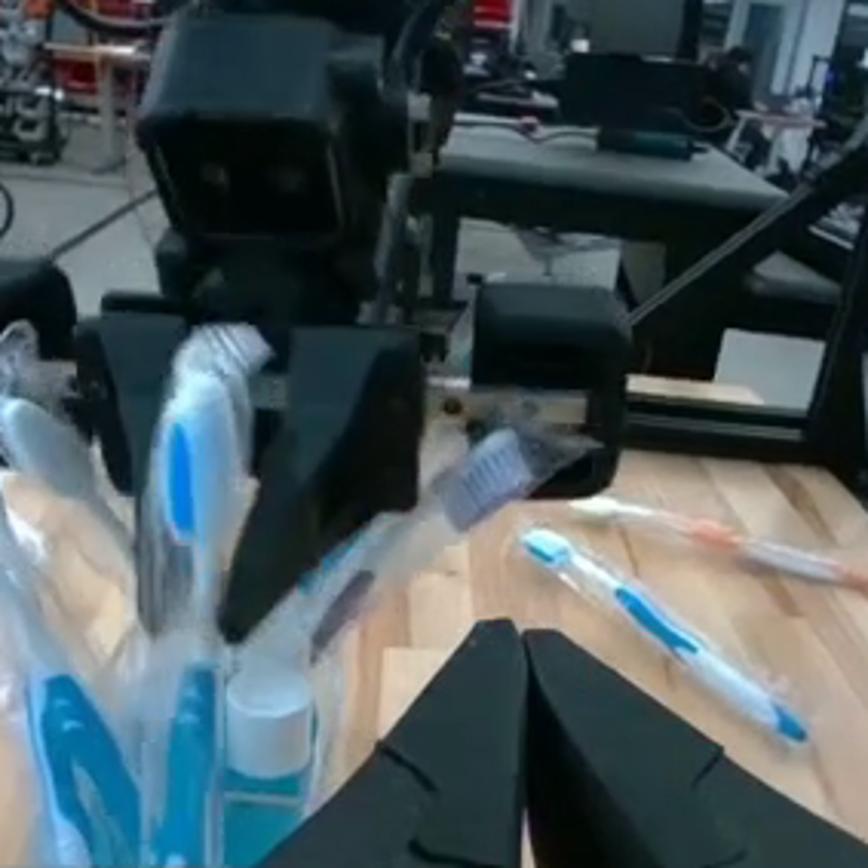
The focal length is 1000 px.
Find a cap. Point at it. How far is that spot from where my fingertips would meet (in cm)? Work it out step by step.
Where the fingertips would meet: at (520, 669), depth ≈ 11.0 cm
Cap: at (268, 688), depth ≈ 26.2 cm
Forward = object depth - fingertip depth = 26.2 - 11.0 = 15.2 cm
Right of the fingertips ≈ -5.2 cm
Down from the fingertips ≈ 3.2 cm
Straight-line distance = √(forward² + right² + down²) = √(15.2² + (-5.2)² + 3.2²) = 16.4 cm
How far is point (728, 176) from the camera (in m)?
1.123
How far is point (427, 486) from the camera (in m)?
0.263
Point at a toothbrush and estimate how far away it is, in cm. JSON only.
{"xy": [581, 572], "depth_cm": 52.0}
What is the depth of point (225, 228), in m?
0.253
